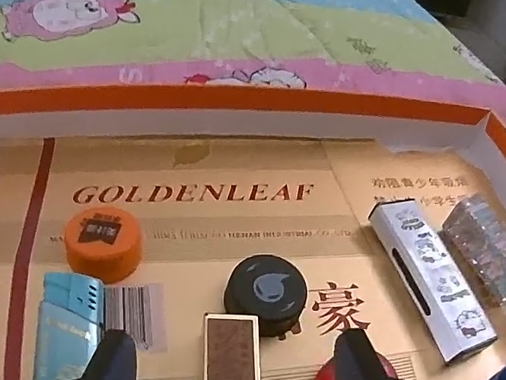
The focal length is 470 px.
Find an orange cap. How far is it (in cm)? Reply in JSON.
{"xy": [101, 237], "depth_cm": 16.8}
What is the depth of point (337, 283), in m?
0.19
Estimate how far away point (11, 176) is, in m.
0.21
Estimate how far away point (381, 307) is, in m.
0.18
